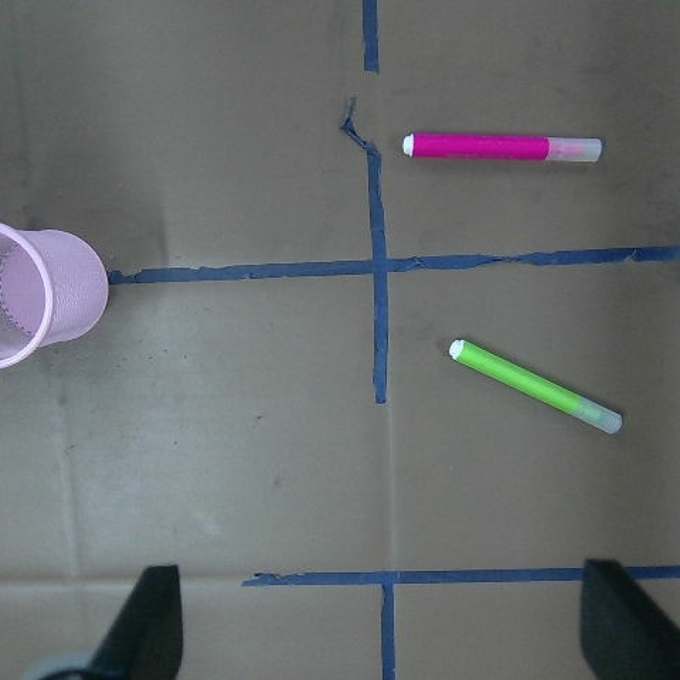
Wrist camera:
If you push the cup sideways from its right side, as seen from the camera, does it move away from the gripper or toward the gripper?

away from the gripper

If you push the cup sideways from its left side, as seen from the camera, does it move toward the gripper or away from the gripper?

toward the gripper

